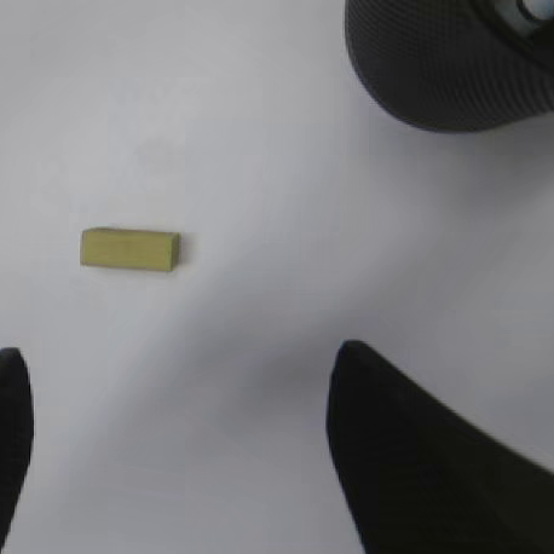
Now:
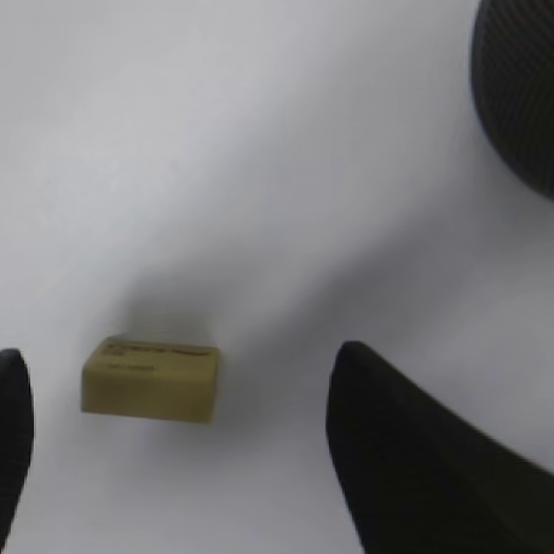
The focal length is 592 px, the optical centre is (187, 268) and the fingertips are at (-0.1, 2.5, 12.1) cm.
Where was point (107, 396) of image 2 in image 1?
[98, 254]
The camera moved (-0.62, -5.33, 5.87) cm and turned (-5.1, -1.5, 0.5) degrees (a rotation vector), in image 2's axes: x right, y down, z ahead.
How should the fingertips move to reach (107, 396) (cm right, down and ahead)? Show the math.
Match in image 1: (98, 254)
Lens distortion: small
With the camera's turn undone = (98, 254) rotated by (5.1, 1.5, -0.5) degrees = (113, 202)
Shift in y = 202 - 396 = -194 px
Pixels from centre = 202 - 268 = -66 px
Depth = (focal length * move down - pixels from centre * move ahead) / shift = (592 * (-5.33) - (-66) * 5.87) / (-194) = (-3155.36 - (-387.42)) / (-194) = -2767.94 / (-194) = 14.3 cm
Right of the camera = (x - centre x) * depth / focal length = (107 - 187) * 14.3 / 592 = -1.9 cm
Down from the camera = (y - centre y) * depth / focal length = (396 - 268) * 14.3 / 592 = 3.1 cm
Offset = (right, down, depth) - fingertips = (-1.9, 3.1, 14.3) - (-0.1, 2.5, 12.1) = (-1.8, 0.6, 2.2) cm
Would closing now pinch that exact spot? no
